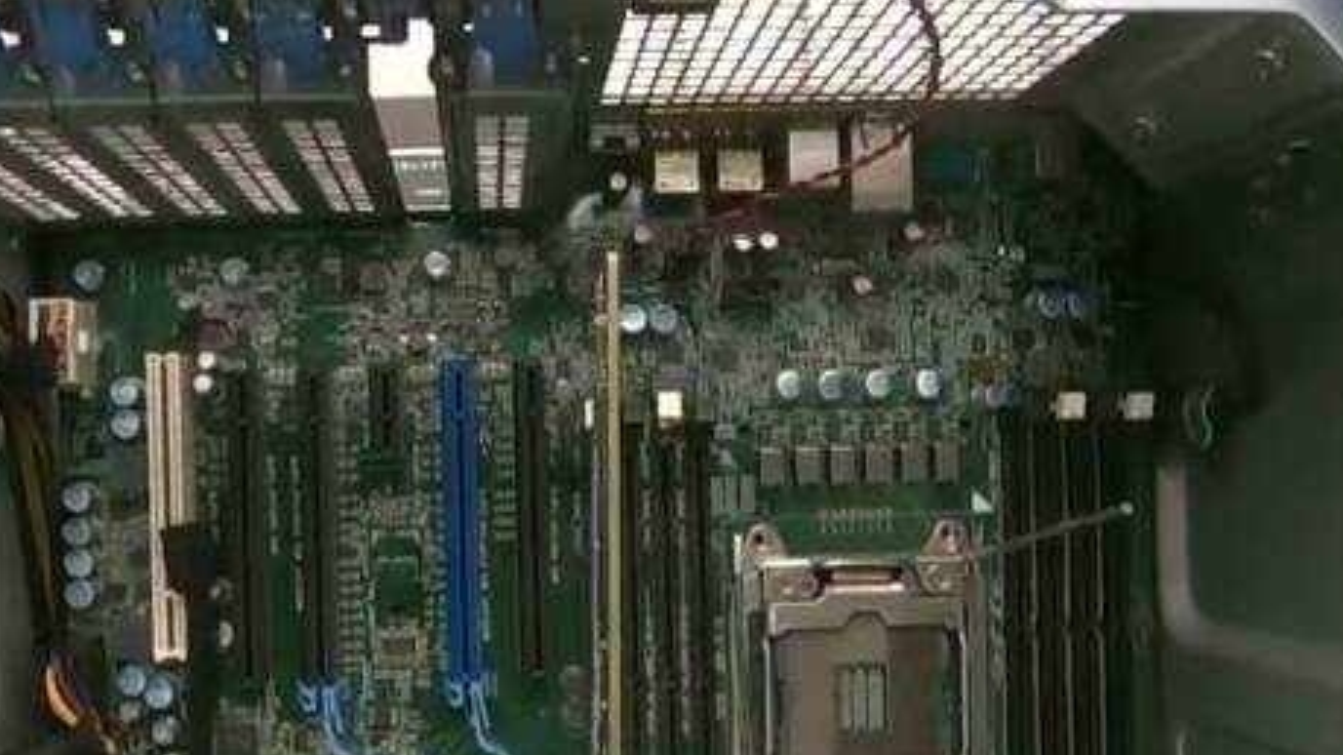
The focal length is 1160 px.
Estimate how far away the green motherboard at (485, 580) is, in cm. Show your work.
Real size: about 31.5 cm
Edges: (68, 599), (1147, 552)
Size in the image = sqrt((1147 - 68)^2 + (599 - 552)^2) = 1080 px
Distance = focal length * real size / size in the image = 1160 * 31.5 / 1080 = 33.8 cm
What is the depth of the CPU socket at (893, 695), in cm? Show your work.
Real size: about 7.6 cm
Edges: (732, 700), (986, 693)
Size in the image = sqrt((986 - 732)^2 + (700 - 693)^2) = 254 px
Distance = focal length * real size / size in the image = 1160 * 7.6 / 254 = 34.7 cm
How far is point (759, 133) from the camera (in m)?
0.32
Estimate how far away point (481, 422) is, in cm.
33.4
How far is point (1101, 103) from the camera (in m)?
0.28
